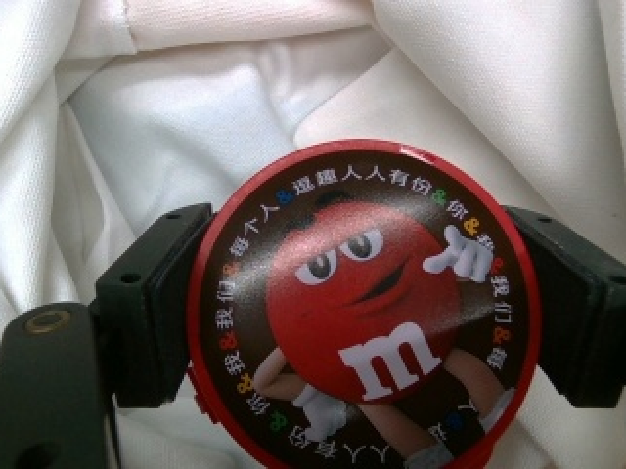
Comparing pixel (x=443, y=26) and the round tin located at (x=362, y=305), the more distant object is pixel (x=443, y=26).
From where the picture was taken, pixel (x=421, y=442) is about 76 mm away.
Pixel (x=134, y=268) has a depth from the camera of 75 mm.
